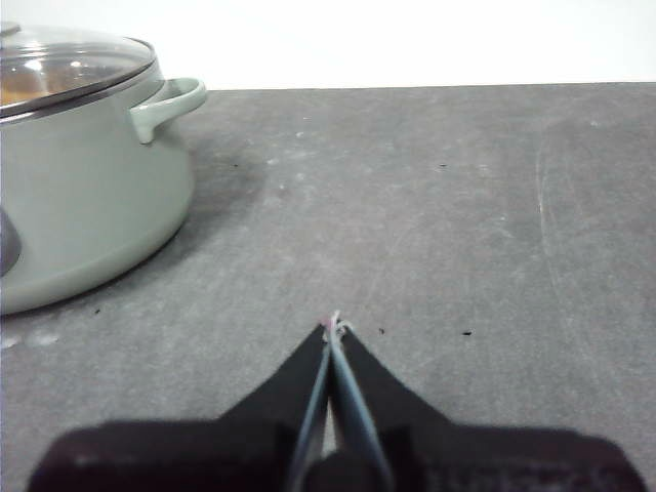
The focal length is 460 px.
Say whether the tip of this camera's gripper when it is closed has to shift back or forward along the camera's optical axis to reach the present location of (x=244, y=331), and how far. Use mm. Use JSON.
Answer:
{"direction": "forward", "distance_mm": 162}

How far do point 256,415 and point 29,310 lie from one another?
0.29 m

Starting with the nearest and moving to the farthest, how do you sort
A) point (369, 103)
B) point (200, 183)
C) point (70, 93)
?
point (70, 93) < point (200, 183) < point (369, 103)

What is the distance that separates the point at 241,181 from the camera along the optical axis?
474 mm

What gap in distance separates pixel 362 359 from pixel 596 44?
722 millimetres

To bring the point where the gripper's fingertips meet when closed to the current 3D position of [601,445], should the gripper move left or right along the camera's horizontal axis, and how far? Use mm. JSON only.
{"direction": "right", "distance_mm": 32}

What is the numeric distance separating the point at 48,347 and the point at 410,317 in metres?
0.23

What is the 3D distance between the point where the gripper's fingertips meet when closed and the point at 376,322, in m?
0.17

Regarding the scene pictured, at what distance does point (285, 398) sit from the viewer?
86 millimetres

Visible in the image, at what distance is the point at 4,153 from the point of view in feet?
0.82

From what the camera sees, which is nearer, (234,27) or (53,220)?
(53,220)

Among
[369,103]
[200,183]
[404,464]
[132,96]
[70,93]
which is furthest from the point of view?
[369,103]

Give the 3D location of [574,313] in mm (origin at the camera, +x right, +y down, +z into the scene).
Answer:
(152, 44, 296)

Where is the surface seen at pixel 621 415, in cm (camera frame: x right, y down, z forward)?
(14.5, 8.7, 23.5)

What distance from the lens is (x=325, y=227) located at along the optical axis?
1.296ft

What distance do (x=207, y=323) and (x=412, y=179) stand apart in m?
0.25

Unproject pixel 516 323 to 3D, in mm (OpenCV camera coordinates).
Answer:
(113, 50, 292)

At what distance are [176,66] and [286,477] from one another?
0.77 m

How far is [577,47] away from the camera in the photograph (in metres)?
0.66

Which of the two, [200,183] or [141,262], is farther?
[200,183]

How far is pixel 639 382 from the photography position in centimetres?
25.1

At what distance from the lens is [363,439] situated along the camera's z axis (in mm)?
84

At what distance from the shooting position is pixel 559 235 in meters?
0.37

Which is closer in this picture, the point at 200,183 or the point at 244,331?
the point at 244,331

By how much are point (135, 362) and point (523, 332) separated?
0.774ft

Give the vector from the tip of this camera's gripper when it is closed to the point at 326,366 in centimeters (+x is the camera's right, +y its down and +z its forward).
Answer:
(-0.2, 0.2, -2.7)

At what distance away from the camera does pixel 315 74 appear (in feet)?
2.35
